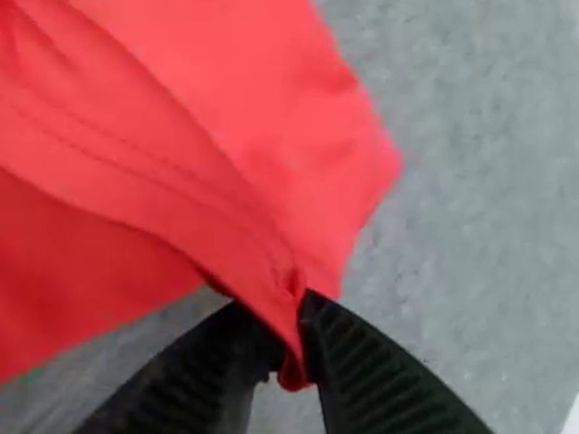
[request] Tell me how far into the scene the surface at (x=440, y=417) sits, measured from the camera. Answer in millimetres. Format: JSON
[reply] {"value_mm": 92}
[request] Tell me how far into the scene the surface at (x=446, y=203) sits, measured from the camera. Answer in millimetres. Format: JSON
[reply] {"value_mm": 367}
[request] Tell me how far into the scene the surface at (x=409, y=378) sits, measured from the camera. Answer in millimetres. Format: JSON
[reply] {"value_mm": 102}
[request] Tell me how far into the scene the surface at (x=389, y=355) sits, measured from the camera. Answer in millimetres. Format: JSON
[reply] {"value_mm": 110}
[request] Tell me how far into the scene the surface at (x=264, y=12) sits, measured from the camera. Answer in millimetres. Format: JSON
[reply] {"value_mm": 251}
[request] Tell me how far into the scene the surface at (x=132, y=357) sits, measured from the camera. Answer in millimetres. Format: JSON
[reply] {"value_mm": 235}
